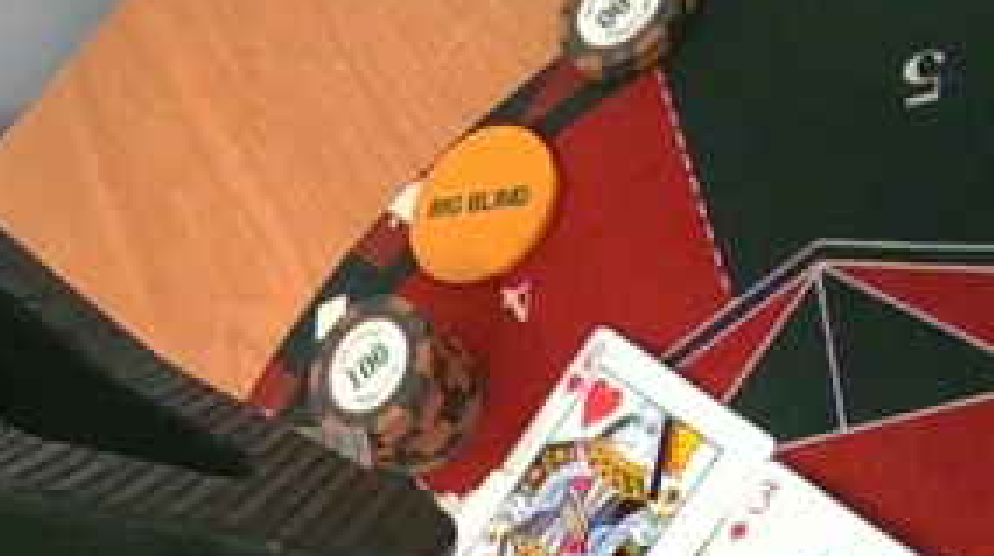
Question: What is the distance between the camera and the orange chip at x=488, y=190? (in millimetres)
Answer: 392 millimetres.

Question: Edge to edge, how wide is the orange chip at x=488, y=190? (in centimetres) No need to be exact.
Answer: 5 centimetres.

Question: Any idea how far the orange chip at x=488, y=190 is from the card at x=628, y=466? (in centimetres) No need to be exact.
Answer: 10 centimetres.

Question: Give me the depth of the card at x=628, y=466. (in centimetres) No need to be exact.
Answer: 33 centimetres.

